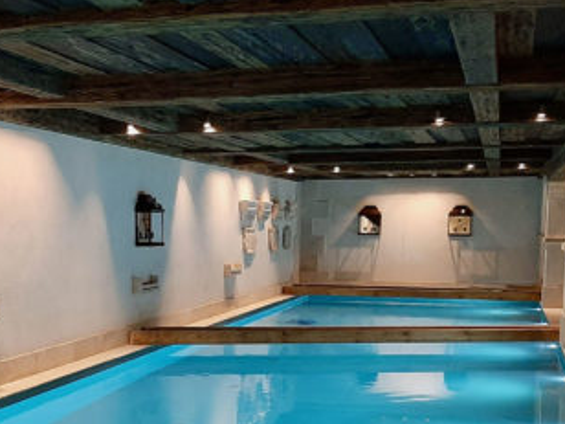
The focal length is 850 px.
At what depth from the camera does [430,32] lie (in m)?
6.18

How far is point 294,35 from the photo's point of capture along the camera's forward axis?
617 cm

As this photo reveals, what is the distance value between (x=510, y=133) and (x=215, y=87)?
561 centimetres

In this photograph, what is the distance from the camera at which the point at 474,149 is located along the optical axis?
47.8 feet

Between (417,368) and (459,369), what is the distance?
520mm

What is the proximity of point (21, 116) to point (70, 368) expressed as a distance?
3.04m

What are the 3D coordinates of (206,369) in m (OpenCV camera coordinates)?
(-0.96, 2.00, 10.69)

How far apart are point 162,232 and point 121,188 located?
1.69 metres

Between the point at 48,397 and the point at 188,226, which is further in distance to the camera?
the point at 188,226

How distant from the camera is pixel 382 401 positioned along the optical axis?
29.7ft

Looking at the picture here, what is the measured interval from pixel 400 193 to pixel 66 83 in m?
16.1

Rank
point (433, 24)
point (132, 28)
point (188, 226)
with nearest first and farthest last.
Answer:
point (132, 28) → point (433, 24) → point (188, 226)

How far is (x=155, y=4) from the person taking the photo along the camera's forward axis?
15.4 feet

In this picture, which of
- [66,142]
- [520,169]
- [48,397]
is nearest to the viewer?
[48,397]

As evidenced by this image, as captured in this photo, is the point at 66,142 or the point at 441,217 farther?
the point at 441,217

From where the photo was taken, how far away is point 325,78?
729 centimetres

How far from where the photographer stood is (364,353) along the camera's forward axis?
482 inches

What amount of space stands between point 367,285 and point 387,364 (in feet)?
34.6

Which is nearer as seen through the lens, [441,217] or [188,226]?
[188,226]

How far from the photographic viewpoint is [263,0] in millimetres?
4570

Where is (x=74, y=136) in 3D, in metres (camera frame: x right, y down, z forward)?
(-2.66, -0.96, 10.82)

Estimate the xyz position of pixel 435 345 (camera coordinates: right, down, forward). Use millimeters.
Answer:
(2278, 2019, 12976)

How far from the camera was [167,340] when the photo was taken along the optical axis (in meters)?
12.1
